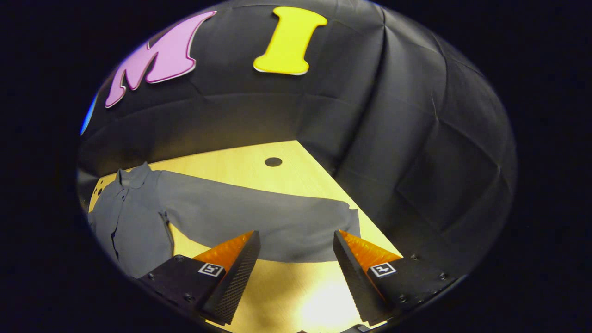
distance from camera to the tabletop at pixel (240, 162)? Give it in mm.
about 433 millimetres
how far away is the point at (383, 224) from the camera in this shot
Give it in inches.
about 22.7 inches
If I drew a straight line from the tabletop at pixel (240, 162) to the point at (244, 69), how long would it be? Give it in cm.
about 31.4 centimetres
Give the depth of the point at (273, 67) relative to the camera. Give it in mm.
about 320 millimetres
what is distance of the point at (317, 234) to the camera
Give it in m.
about 0.258 metres
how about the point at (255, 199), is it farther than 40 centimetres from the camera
no
